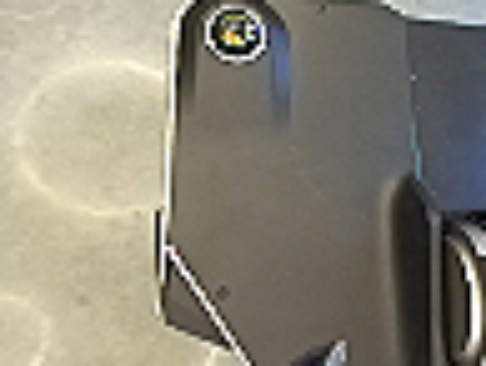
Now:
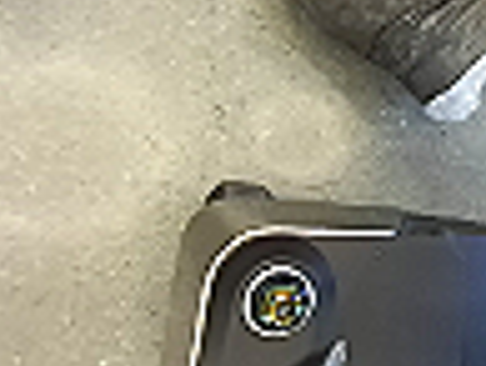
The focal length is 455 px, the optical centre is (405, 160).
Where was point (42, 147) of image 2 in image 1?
[52, 26]
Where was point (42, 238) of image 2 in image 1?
[64, 101]
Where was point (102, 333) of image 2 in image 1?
[128, 179]
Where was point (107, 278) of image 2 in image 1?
[124, 132]
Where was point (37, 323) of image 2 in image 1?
[72, 172]
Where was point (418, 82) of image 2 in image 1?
out of view
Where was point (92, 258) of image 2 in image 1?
[109, 116]
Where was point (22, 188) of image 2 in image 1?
[41, 60]
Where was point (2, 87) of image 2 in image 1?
out of view
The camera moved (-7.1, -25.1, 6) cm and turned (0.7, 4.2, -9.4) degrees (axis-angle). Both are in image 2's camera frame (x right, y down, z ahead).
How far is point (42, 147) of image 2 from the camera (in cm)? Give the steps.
Match in image 1: (52, 26)
Lens distortion: small
Corrected for the turn = (52, 26) rotated by (-0.7, -4.2, 9.4) degrees = (26, -38)
Disparity in y = -38 − 147 = -185 px
Pixels from centre = -38 − 160 = -198 px
Depth = (focal length × move down − pixels from centre × move ahead) / disparity = (455 × (-25.1) − (-198) × 6) / (-185) = (-11420.5 − (-1188)) / (-185) = -10232.5 / (-185) = 55.3 cm
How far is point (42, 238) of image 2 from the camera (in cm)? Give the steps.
Match in image 1: (64, 101)
Lens distortion: small
Corrected for the turn = (64, 101) rotated by (-0.7, -4.2, 9.4) degrees = (25, 42)
Disparity in y = 42 − 238 = -196 px
Pixels from centre = 42 − 160 = -118 px
Depth = (focal length × move down − pixels from centre × move ahead) / disparity = (455 × (-25.1) − (-118) × 6) / (-196) = (-11420.5 − (-708)) / (-196) = -10712.5 / (-196) = 54.7 cm
